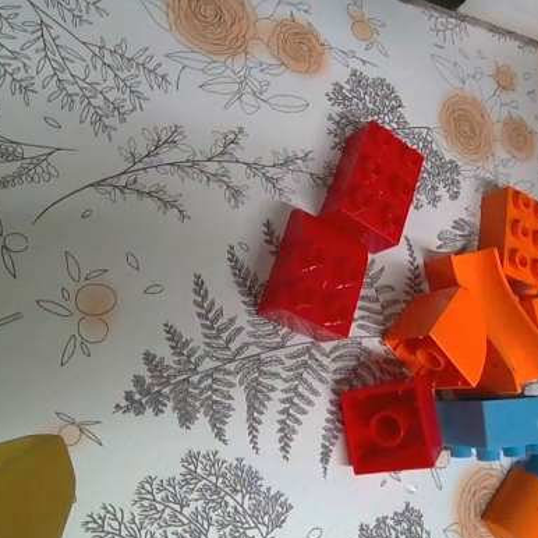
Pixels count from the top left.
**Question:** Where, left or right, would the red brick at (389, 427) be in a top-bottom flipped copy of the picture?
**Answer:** Right

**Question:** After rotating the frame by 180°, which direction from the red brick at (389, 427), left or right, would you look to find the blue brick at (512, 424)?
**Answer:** Left

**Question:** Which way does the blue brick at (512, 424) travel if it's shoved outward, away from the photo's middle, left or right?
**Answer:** Right

